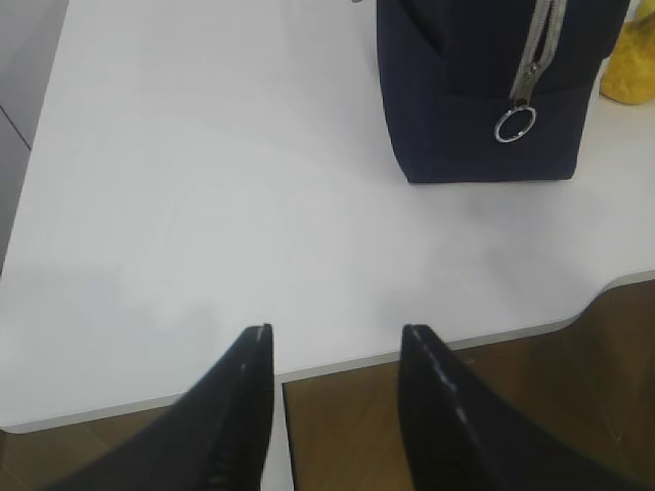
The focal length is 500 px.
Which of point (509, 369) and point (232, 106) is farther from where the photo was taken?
point (232, 106)

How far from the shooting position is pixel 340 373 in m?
0.335

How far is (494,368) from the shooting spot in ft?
1.113

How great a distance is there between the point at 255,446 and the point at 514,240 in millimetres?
312

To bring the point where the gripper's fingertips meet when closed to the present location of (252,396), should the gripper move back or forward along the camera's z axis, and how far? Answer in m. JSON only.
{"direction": "back", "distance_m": 0.027}

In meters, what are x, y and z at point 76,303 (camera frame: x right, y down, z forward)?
(-0.178, 0.053, 0.360)

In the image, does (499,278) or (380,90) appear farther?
(380,90)

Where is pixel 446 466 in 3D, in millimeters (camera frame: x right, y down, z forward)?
(19, 38, 80)

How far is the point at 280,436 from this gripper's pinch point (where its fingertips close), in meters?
0.225

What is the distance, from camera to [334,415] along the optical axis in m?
0.328

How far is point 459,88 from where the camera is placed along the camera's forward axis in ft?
1.059

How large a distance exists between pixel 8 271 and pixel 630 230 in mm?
458

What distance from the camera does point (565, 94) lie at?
1.056 feet

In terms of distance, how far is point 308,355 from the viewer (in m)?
0.329

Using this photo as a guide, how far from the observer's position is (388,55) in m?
0.394

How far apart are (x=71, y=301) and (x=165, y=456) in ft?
1.099

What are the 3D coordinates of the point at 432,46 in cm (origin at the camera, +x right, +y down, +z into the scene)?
(6.7, -11.7, 32.5)

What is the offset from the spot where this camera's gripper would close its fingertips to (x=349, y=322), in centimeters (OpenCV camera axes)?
(1.2, 3.2, 22.0)

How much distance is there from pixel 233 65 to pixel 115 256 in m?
0.224

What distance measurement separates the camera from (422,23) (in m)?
0.337

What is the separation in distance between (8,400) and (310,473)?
7.78 inches

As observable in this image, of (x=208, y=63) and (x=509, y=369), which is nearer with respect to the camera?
(x=509, y=369)

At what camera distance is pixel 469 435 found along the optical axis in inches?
2.90

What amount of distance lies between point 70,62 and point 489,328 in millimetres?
465

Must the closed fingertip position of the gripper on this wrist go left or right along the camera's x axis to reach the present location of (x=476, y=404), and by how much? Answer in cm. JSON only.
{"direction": "right", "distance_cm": 2.2}
